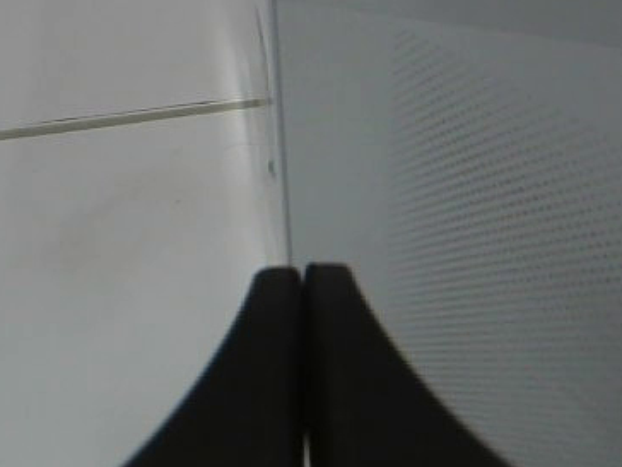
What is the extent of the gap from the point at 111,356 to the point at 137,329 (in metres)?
0.02

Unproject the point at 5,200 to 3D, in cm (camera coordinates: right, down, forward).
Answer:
(-17.4, -1.9, 48.3)

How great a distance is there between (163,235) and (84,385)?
0.320 feet

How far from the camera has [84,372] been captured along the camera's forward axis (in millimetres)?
386

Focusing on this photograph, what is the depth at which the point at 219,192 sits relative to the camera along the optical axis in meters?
0.47

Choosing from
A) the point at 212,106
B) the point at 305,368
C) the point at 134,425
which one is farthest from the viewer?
the point at 212,106

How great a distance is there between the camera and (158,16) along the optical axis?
2.102 ft

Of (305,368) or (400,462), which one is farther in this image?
(305,368)

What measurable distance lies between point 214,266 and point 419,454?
1.173ft

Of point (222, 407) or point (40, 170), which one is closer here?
point (222, 407)

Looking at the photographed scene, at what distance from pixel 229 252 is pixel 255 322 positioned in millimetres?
336

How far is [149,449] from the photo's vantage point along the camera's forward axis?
0.254ft

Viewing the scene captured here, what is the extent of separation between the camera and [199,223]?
1.492 feet

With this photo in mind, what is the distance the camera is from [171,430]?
81 mm

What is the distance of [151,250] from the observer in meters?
0.44

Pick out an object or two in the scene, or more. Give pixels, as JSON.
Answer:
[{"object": "door", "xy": [580, 192]}]

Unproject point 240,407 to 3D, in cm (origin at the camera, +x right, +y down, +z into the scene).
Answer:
(-0.7, 1.7, 8.5)

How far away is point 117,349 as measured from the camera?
0.39m
